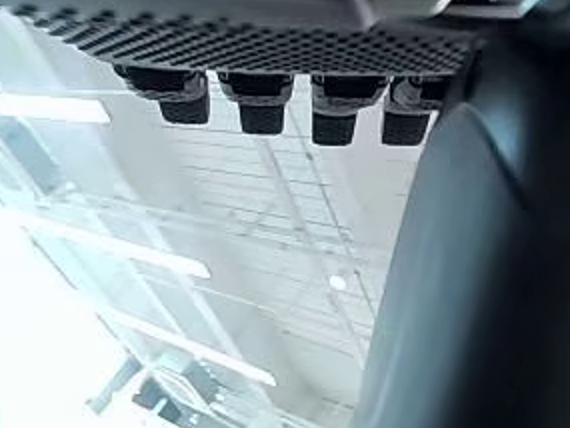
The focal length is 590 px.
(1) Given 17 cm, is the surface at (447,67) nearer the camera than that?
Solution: Yes
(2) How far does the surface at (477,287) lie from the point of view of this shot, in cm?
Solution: About 4.8 cm
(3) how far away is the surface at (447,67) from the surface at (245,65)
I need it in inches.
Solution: About 1.1 in
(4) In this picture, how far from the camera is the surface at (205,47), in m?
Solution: About 0.075 m
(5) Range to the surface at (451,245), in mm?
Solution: About 52 mm
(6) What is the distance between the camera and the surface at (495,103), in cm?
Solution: About 4.8 cm
